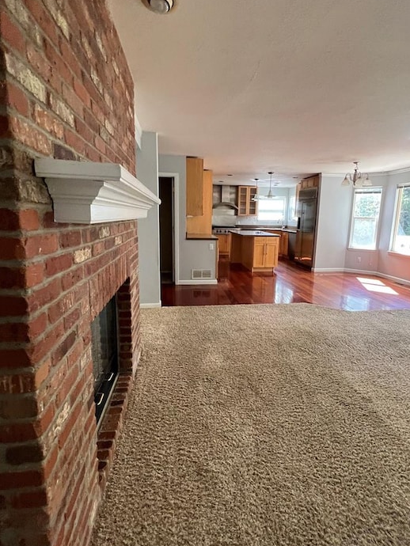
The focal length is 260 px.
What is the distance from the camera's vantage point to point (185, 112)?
2667 millimetres

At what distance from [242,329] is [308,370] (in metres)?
0.93

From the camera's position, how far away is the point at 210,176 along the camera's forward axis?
576cm

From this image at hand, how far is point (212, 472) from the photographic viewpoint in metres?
1.40

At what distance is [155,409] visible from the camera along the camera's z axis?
5.98 feet

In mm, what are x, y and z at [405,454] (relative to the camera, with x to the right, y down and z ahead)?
(1148, 1032, 1483)

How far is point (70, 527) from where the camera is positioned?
0.92 metres

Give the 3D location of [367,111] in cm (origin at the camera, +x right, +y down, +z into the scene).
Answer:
(167, -165, 253)

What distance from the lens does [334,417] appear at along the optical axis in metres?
1.75

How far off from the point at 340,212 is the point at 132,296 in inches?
233

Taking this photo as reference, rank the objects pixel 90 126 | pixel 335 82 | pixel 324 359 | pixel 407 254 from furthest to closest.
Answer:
pixel 407 254 → pixel 324 359 → pixel 335 82 → pixel 90 126

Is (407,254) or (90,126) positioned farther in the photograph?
(407,254)

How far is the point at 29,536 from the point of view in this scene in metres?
0.79

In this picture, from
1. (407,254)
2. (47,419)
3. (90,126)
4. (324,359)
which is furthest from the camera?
(407,254)

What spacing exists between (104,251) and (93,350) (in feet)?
2.04

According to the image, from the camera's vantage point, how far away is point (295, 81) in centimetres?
198

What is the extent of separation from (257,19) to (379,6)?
617 mm

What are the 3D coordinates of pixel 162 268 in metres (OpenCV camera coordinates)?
(-0.92, -0.11, 5.83)

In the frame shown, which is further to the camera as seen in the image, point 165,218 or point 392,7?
point 165,218

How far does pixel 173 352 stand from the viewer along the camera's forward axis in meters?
2.53

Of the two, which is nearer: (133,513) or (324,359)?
(133,513)

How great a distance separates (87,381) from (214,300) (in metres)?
3.14

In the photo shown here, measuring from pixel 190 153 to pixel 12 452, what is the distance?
4.52 m
